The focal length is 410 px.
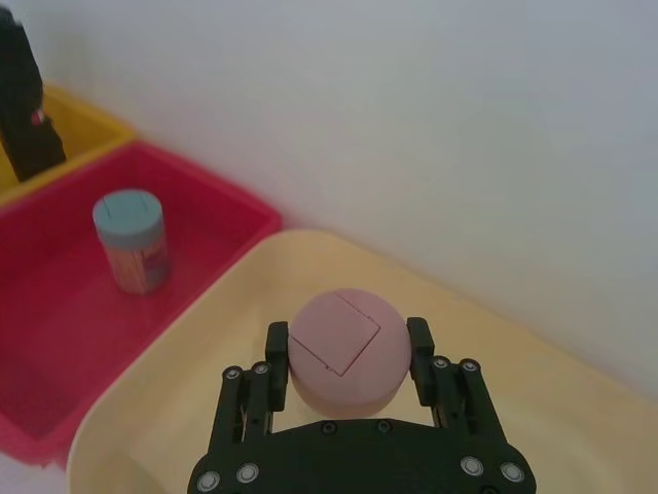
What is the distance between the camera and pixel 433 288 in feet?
1.060

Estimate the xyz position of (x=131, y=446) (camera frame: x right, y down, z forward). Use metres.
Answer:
(-0.132, 0.131, 0.264)

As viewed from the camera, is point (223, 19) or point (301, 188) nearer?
point (223, 19)

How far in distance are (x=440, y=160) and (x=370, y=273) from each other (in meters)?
0.110

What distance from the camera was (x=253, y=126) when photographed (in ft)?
1.145

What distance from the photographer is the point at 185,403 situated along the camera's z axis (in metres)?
0.295

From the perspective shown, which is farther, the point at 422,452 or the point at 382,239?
the point at 382,239

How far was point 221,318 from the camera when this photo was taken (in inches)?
12.19

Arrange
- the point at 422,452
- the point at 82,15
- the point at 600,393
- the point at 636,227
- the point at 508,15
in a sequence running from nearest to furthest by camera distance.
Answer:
the point at 422,452 < the point at 508,15 < the point at 636,227 < the point at 600,393 < the point at 82,15

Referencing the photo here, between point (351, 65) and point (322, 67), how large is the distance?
24 millimetres

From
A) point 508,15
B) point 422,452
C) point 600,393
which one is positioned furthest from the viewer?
point 600,393

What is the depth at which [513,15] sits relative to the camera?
0.209 metres

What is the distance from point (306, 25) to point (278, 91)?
0.190 ft

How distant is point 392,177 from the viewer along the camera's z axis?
0.309m

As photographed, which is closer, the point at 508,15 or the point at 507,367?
the point at 508,15

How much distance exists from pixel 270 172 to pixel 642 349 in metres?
0.321

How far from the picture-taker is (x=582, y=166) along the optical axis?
235 millimetres

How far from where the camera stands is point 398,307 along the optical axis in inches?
13.62

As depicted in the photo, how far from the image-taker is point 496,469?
0.317 feet

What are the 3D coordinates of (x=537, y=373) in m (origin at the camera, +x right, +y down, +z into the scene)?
(0.163, 0.100, 0.317)

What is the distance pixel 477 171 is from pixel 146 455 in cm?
29.3

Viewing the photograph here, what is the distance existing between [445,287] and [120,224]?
0.261 m

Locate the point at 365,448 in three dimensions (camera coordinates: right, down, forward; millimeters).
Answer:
(9, 51, 103)
